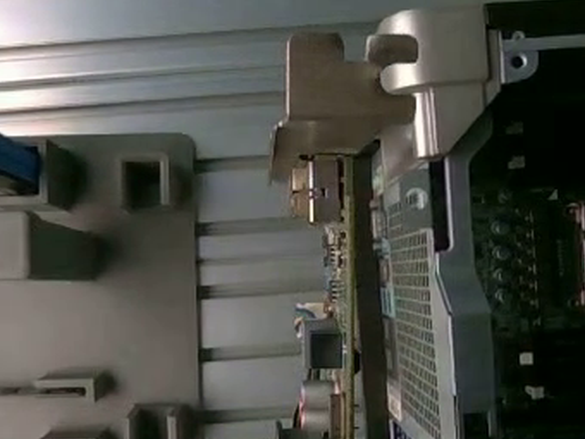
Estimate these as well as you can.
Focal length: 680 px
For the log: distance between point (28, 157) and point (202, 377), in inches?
Point (28, 157) and point (202, 377) sit about 6.6 in from each other.
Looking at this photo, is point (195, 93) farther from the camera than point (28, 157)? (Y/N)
Y
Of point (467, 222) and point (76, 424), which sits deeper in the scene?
Of point (467, 222) and point (76, 424), the camera is farther from point (76, 424).
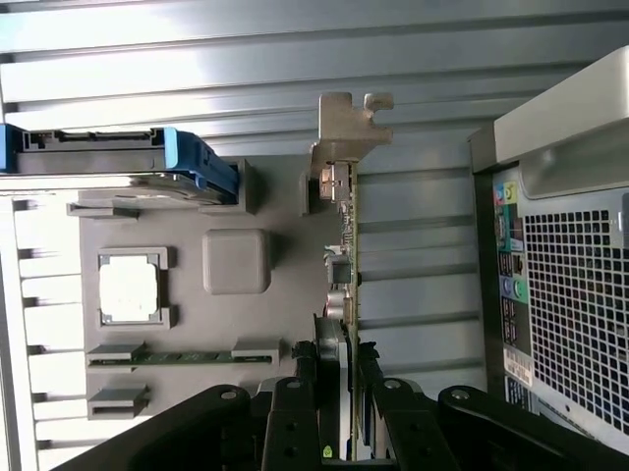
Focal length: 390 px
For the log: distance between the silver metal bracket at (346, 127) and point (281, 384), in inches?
The silver metal bracket at (346, 127) and point (281, 384) sit about 3.2 in from each other.
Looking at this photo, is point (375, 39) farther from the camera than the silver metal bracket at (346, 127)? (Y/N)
Y
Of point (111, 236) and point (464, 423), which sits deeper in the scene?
Of point (111, 236) and point (464, 423), the camera is farther from point (111, 236).
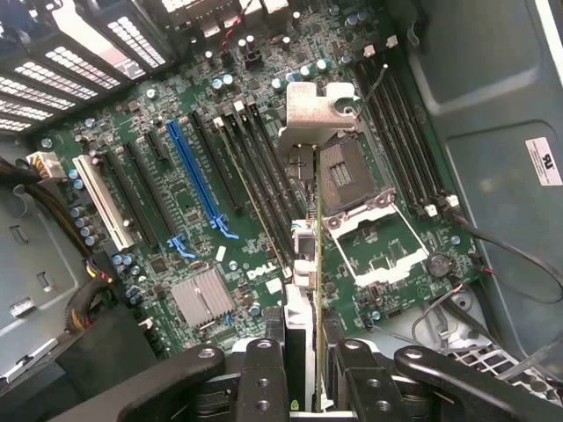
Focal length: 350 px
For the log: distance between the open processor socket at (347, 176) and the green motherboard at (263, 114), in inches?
The open processor socket at (347, 176) and the green motherboard at (263, 114) sit about 3.6 in from each other.
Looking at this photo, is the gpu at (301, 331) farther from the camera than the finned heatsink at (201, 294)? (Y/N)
N
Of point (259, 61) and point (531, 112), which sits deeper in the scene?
Of point (259, 61) and point (531, 112), the camera is farther from point (259, 61).
